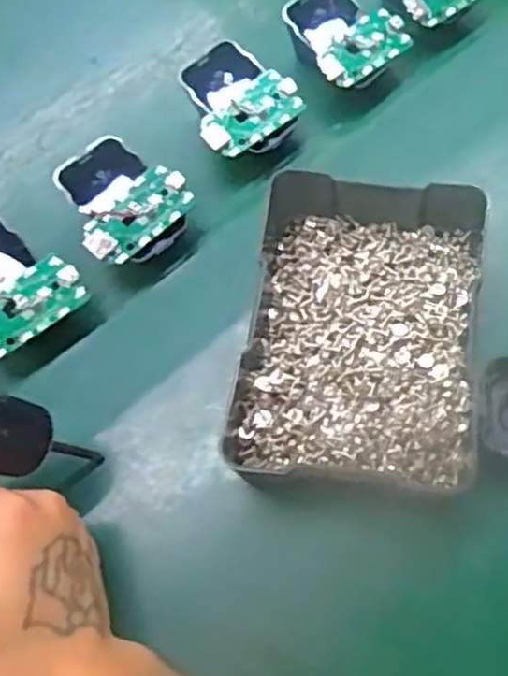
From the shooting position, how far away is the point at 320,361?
13.73 inches

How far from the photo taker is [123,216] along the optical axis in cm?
41.8

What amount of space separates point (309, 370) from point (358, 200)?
0.103 metres

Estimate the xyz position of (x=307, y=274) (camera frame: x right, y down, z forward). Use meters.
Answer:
(0.030, -0.034, 0.381)

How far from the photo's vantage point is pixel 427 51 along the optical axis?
0.463 m

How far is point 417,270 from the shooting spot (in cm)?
36.8

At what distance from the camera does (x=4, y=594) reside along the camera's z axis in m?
0.287

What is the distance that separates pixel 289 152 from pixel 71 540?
0.260 m

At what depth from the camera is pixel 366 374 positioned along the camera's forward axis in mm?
341

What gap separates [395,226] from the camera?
0.396 metres

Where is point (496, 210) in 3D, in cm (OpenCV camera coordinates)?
(14.3, -7.5, 40.5)

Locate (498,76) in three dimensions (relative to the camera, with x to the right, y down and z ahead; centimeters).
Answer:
(16.5, -17.6, 46.3)

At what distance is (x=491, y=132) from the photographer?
43.7 centimetres

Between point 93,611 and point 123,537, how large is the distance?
5.7 cm

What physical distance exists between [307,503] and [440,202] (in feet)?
0.553

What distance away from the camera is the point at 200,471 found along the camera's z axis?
0.370m
